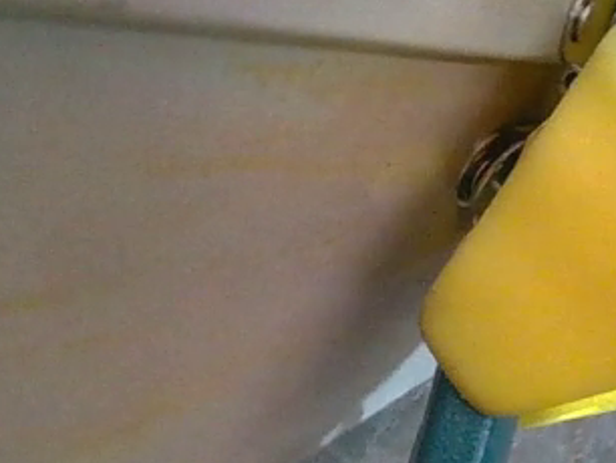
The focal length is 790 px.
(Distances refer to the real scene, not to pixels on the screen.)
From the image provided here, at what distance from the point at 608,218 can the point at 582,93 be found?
0.01 m

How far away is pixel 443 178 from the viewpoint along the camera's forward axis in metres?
0.09

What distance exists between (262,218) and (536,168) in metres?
0.03

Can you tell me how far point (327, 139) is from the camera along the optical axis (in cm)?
7.1

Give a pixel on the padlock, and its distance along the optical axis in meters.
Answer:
(462, 443), 0.087 meters

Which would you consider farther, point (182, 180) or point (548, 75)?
point (548, 75)

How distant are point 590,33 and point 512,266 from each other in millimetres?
32

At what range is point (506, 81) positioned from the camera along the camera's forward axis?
0.290 feet

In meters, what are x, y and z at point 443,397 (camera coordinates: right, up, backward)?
(0.016, -0.019, -0.090)

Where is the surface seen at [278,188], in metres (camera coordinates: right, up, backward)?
(-0.002, 0.004, -0.070)

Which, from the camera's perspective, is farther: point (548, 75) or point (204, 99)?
point (548, 75)

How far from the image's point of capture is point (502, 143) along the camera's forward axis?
9.3 centimetres

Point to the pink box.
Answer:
[91,300]

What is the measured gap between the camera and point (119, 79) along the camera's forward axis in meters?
0.05

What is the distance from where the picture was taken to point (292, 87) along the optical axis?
0.209 feet

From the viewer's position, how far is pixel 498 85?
0.286ft

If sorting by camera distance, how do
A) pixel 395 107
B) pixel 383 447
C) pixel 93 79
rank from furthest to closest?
pixel 383 447 → pixel 395 107 → pixel 93 79

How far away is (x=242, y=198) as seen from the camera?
0.07 m
